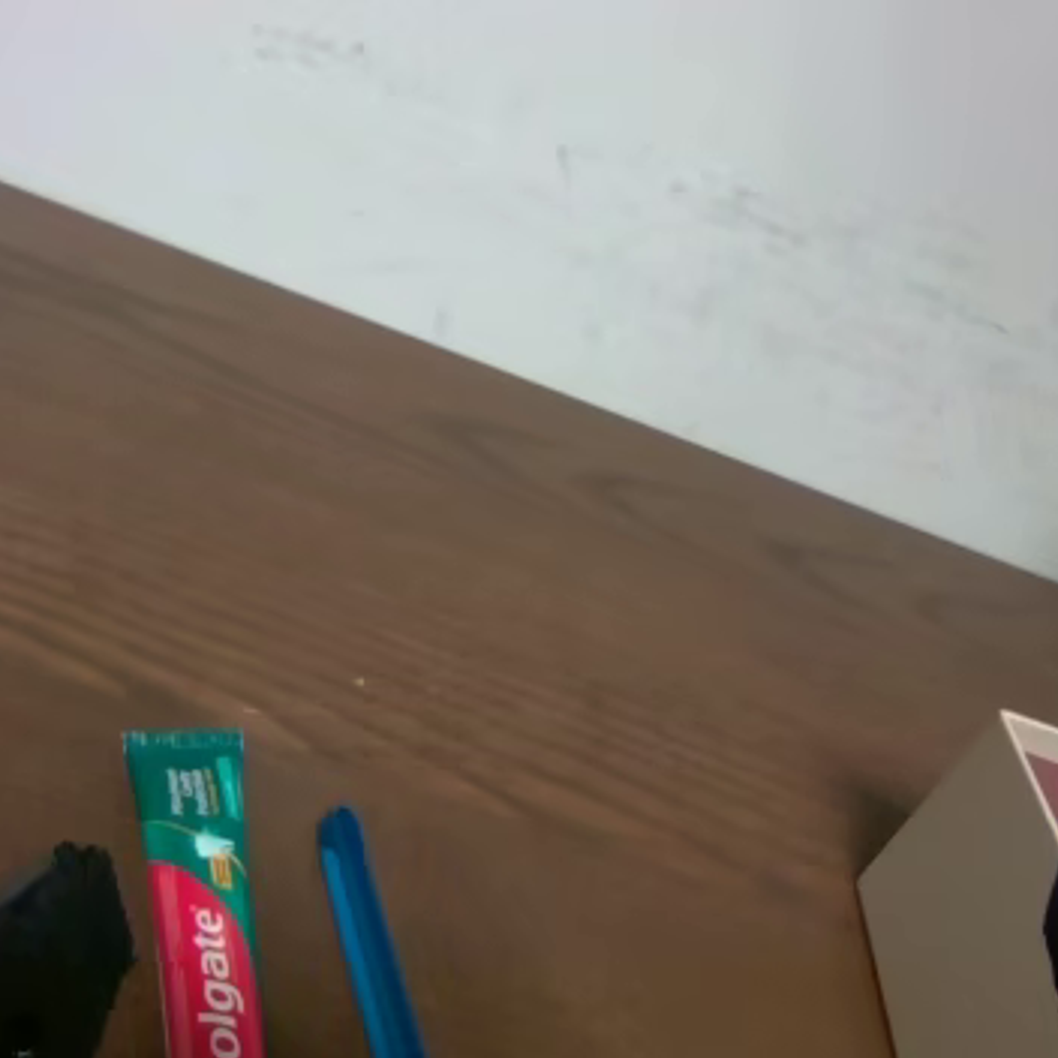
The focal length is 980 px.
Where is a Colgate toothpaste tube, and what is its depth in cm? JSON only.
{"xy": [184, 764], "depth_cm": 28.3}
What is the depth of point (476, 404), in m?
0.57
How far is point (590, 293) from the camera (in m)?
0.59
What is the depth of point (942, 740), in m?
0.46
